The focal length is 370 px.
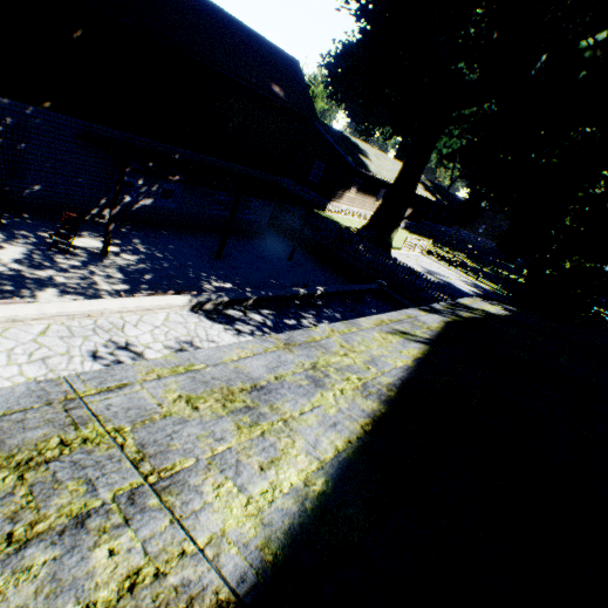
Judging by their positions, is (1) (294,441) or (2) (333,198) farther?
(2) (333,198)

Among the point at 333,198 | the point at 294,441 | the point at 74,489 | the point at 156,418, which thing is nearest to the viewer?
the point at 74,489

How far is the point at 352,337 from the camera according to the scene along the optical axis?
4.16 m

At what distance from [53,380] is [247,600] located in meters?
1.61

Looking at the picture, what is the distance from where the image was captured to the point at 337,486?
6.34 ft

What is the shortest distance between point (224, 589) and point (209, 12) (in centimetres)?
1929

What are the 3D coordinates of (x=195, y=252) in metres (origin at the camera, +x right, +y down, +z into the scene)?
(-4.58, -2.19, 15.48)

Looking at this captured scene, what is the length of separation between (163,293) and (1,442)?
8138 mm

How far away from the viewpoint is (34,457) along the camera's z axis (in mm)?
1595

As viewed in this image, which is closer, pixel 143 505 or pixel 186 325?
pixel 143 505

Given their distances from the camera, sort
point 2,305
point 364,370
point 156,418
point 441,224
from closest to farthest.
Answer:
1. point 156,418
2. point 364,370
3. point 2,305
4. point 441,224

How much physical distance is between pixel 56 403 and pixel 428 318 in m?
5.20

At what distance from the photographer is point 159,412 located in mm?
2100

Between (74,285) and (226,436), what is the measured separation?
32.5ft

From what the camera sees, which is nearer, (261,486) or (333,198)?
(261,486)

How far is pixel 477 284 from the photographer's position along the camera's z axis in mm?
30780

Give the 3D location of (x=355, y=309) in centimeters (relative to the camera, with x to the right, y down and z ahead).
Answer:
(191, 19, 1415)

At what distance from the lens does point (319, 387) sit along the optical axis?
2885 millimetres

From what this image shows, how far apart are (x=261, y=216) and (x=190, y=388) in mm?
19351

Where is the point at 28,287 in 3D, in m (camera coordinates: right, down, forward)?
(-6.91, -0.42, 9.07)

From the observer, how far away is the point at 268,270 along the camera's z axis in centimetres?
1720

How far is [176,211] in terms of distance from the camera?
1676cm

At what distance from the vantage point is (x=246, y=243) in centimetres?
1945
